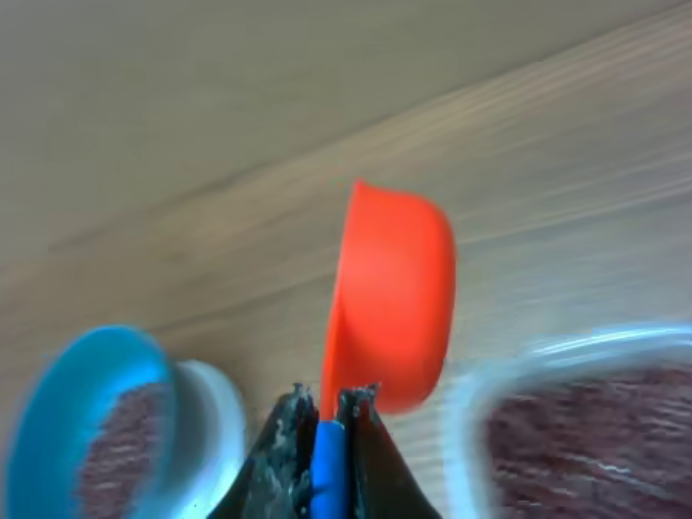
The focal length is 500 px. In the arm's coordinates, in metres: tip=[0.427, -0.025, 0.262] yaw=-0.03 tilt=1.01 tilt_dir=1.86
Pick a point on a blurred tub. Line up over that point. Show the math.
Blurred tub: pixel (592, 348)
Spot straight below the gripper: (524, 484)
Error right in the image ≈ 0.049 m
Error up in the image ≈ 0.062 m
Image right, in the arm's axes = (cos(yaw), sin(yaw)) = (cos(-0.03), sin(-0.03)) = (1.000, -0.030)
Image up, in the arm's axes = (-sin(yaw), cos(yaw)) = (0.030, 1.000)
Move = error right × image right + error up × image up = 0.049 × (1.000, -0.030) + 0.062 × (0.030, 1.000) = (0.051, 0.061) m
New position = tip + move = (0.427, -0.025) + (0.051, 0.061) = (0.478, 0.036) m
Distance to move = √(0.051² + 0.061²) = 0.080 m
Already lined up (within 0.02 m)? 0.080 ≥ 0.02, so no
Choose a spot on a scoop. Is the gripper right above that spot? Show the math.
Scoop: pixel (390, 297)
Spot straight below the gripper: (524, 484)
Error right in the image ≈ 0.008 m (measured in the arm's xy plane; from this camera angle, the point appears left of the landing spot)
Error up in the image ≈ 0.027 m
Image right, in the arm's axes = (cos(yaw), sin(yaw)) = (cos(-0.03), sin(-0.03)) = (1.000, -0.030)
Image up, in the arm's axes = (-sin(yaw), cos(yaw)) = (0.030, 1.000)
Move = error right × image right + error up × image up = 0.008 × (1.000, -0.030) + 0.027 × (0.030, 1.000) = (0.009, 0.027) m
New position = tip + move = (0.427, -0.025) + (0.009, 0.027) = (0.436, 0.002) m
Distance to move = √(0.009² + 0.027²) = 0.028 m
Lined up (within 0.02 m)? 0.028 ≥ 0.02, so no
